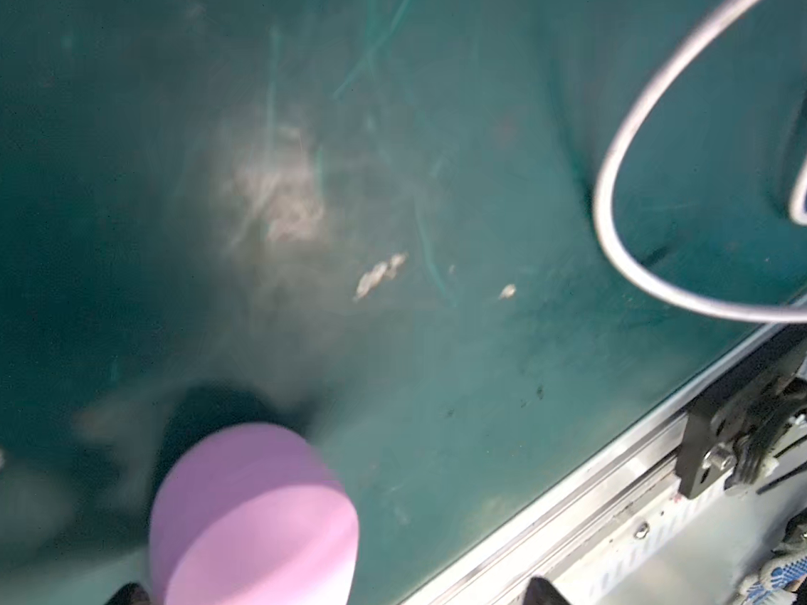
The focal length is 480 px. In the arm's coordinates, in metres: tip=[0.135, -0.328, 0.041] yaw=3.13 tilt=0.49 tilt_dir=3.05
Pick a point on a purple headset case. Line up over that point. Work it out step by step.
Purple headset case: pixel (250, 564)
Spot straight below the gripper: (330, 578)
Gap right in the image: about -0.015 m
Gap up in the image: about 0.012 m
Image right, in the arm's axes = (cos(yaw), sin(yaw)) = (cos(3.13), sin(3.13)) = (-1.000, 0.012)
Image up, in the arm's axes = (-sin(yaw), cos(yaw)) = (-0.012, -1.000)
Move = gap right * image right + gap up * image up = -0.015 * (-1.000, 0.012) + 0.012 * (-0.012, -1.000) = (0.015, -0.012) m
New position = tip + move = (0.135, -0.328) + (0.015, -0.012) = (0.150, -0.340) m
Distance to move = sqrt(0.015^2 + (-0.012)^2) = 0.019 m
Lined up before moving (within 0.02 m)? 0.019 < 0.02, so yes
